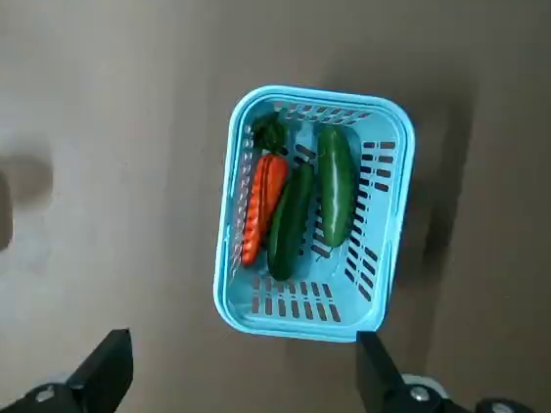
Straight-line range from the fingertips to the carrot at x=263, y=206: 38 cm.
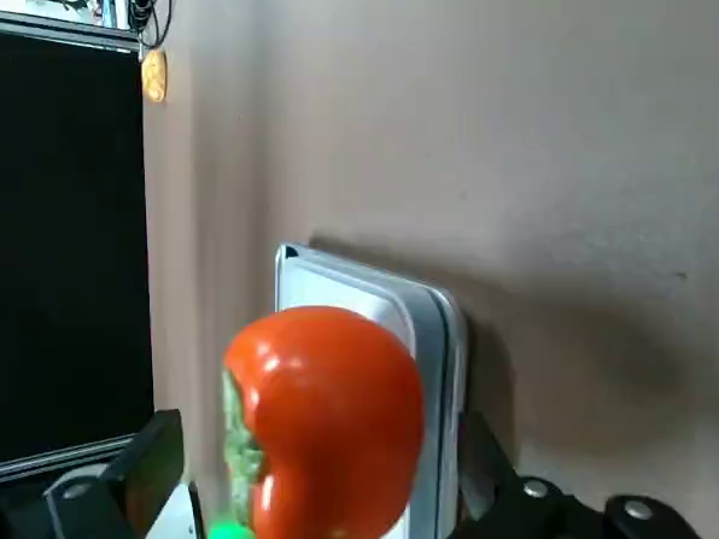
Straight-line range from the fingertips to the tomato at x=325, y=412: 2 cm.
